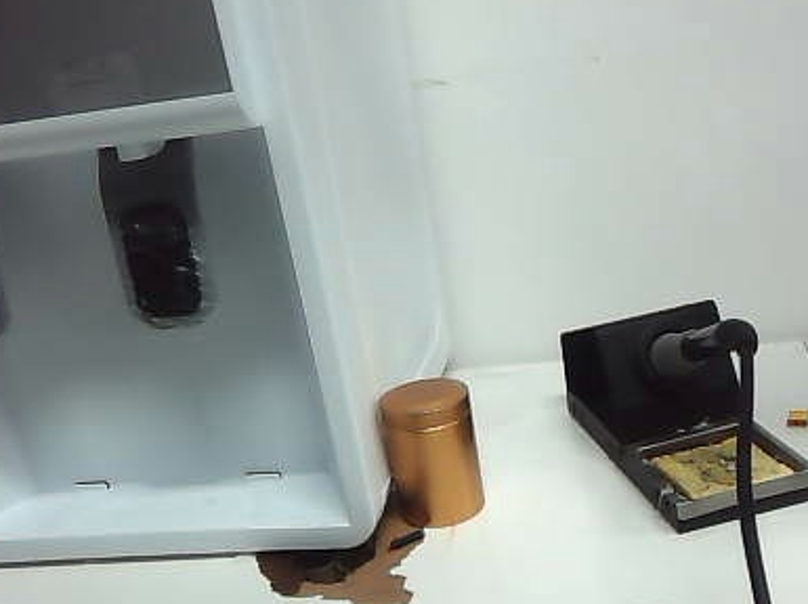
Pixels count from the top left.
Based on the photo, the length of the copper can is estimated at 2.9 inches.
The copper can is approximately 1.7 inches in width.
